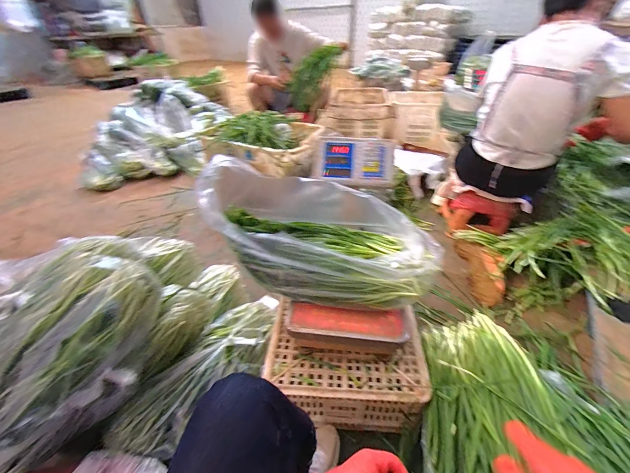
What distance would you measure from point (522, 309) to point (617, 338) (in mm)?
248

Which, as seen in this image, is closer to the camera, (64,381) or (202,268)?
(64,381)

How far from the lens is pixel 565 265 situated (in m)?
0.97

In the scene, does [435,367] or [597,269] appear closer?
[435,367]

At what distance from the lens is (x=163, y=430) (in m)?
0.61

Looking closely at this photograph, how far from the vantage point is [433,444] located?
566 mm

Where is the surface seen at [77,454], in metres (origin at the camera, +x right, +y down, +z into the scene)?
(-0.530, 0.486, 0.625)

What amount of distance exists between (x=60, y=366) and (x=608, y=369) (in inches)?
48.64

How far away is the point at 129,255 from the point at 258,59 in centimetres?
191.4

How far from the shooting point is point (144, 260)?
0.83 metres

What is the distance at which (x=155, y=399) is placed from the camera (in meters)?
0.63

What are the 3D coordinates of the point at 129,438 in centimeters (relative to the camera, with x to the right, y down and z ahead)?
(-39.0, 42.3, 58.8)

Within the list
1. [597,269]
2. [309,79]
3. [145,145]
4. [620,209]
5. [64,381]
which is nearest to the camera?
[64,381]

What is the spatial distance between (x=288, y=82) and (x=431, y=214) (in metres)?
1.37

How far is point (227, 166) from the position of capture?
60.8 centimetres

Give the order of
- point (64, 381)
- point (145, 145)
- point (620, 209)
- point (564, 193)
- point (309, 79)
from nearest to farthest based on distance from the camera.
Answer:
point (64, 381) → point (620, 209) → point (564, 193) → point (145, 145) → point (309, 79)

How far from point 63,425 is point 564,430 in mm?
979

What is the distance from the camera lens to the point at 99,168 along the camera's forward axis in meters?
1.67

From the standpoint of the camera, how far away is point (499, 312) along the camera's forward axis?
0.97 metres

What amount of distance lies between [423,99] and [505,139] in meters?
1.24

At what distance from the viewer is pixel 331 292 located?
2.316 feet

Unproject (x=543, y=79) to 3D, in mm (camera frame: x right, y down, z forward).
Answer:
(708, -488, 875)

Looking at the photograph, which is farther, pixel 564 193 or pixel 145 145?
pixel 145 145
